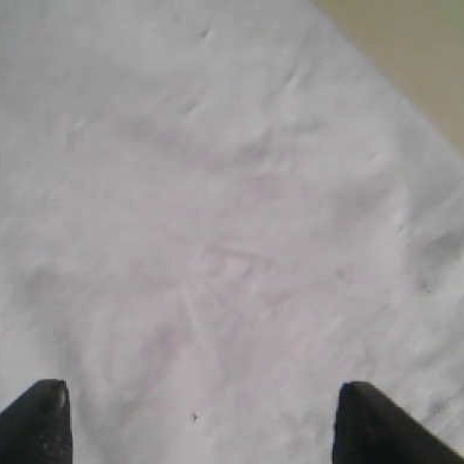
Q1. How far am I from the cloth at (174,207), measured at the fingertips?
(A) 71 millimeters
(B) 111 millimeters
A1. (B)

